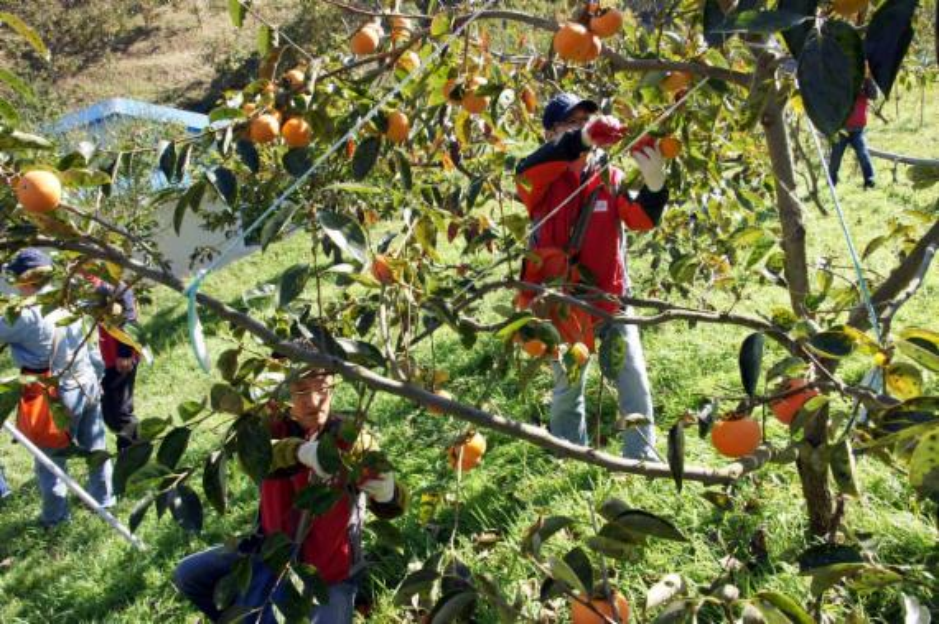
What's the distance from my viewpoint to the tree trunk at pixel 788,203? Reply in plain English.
441 centimeters, roughly.

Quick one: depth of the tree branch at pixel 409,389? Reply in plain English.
It's about 386 centimeters away.

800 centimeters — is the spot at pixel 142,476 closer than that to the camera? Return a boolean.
true

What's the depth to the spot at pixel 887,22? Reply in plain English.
Somewhere near 298 centimeters.

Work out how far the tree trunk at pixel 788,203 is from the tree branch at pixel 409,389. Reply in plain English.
Around 150 centimeters.

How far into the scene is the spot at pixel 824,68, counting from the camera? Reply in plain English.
The depth is 301 centimeters.

